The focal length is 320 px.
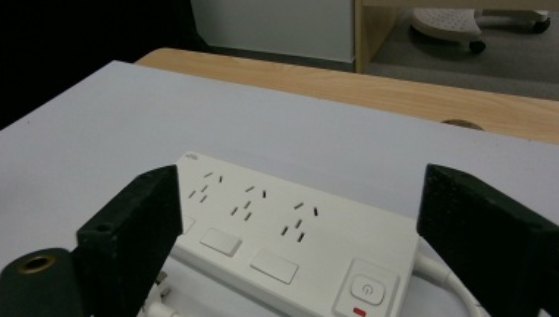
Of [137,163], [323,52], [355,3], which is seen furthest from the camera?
[323,52]

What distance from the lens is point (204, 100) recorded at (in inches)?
16.27

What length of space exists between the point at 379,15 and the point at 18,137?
1550 millimetres

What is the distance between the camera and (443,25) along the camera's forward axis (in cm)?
156.6

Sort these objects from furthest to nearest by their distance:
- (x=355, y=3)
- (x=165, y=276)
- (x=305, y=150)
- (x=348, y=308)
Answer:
(x=355, y=3) → (x=305, y=150) → (x=165, y=276) → (x=348, y=308)

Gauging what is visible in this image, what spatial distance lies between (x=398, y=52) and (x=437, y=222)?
1.738 metres

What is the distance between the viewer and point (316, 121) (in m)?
0.344

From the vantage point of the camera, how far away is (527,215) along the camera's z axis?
7.0cm

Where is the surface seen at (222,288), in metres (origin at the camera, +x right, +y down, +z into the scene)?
(-0.041, 0.092, 0.224)

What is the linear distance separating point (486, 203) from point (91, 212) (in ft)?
1.060

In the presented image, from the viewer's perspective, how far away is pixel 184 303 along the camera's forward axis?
221 mm

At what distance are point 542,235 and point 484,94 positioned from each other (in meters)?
0.359

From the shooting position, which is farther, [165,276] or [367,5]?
[367,5]

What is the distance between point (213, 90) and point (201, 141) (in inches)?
4.17

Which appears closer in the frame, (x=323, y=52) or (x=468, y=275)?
(x=468, y=275)

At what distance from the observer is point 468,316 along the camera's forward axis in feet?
0.618

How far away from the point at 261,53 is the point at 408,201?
153.5 cm

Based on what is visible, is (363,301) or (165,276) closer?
(363,301)

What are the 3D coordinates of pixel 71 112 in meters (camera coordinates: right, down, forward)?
(-0.302, -0.067, 0.454)

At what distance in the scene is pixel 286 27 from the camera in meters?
1.515

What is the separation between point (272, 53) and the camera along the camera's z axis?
5.384ft

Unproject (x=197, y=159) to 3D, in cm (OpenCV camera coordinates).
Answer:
(-7.6, 0.1, 29.2)

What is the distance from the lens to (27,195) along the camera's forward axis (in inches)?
13.07
